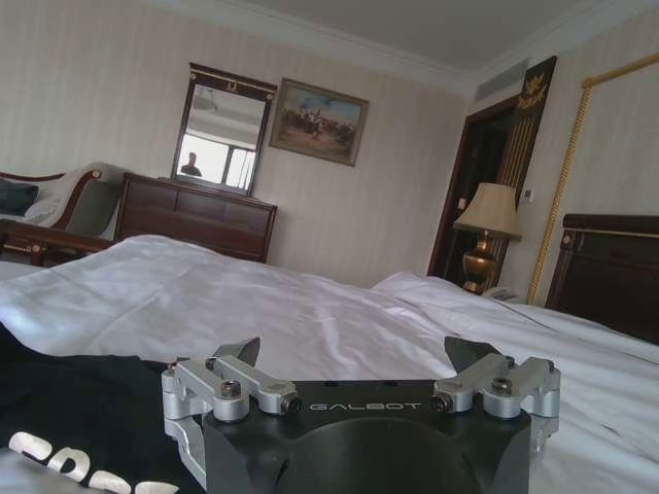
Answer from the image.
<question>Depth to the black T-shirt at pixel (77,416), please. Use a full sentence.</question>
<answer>The z-distance from the camera to the black T-shirt at pixel (77,416) is 37 cm.</answer>
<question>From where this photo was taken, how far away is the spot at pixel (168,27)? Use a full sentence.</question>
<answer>Along the camera's viewing axis, the spot at pixel (168,27) is 334 cm out.</answer>
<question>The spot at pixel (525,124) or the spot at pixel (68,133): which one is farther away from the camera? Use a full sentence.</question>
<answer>Of the spot at pixel (525,124) and the spot at pixel (68,133), the one farther from the camera is the spot at pixel (68,133).</answer>
